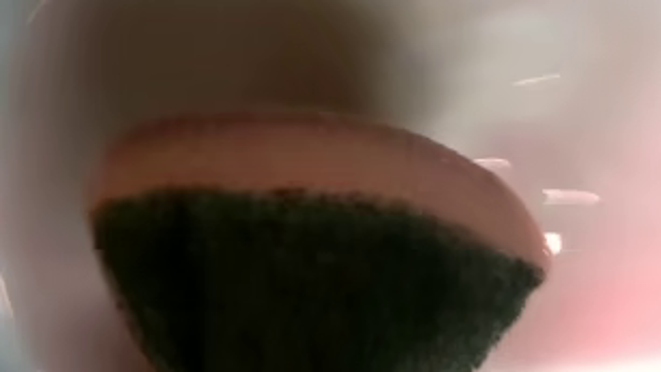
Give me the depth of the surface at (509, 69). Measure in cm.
10.7 centimeters

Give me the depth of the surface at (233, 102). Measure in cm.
10.5 centimeters

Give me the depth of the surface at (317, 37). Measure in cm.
10.3 centimeters

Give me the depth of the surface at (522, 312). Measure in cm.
12.2 centimeters

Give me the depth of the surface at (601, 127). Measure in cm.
11.2 centimeters

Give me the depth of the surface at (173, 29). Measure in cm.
10.1 centimeters

